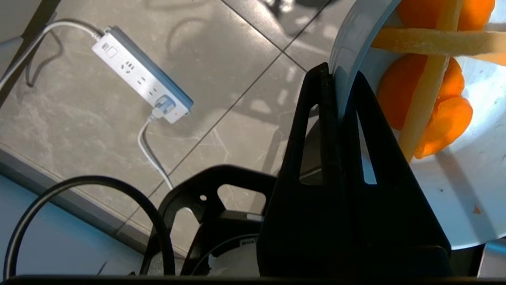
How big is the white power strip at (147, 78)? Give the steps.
True size ≈ 20.6 cm
Edges: (102, 36), (184, 114)
Size in the image = √((184 − 102)² + (114 − 36)²) = 113 px
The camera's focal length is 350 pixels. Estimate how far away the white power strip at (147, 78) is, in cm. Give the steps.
Distance from the camera = focal length × true size / size in the image = 350 × 20.6 / 113 = 63.8 cm
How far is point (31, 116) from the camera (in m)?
0.76
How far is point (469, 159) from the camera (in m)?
0.19
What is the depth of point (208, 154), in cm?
78.6
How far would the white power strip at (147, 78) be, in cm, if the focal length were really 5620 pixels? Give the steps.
Distance from the camera = focal length × true size / size in the image = 5620 × 20.6 / 113 = 1024.5 cm
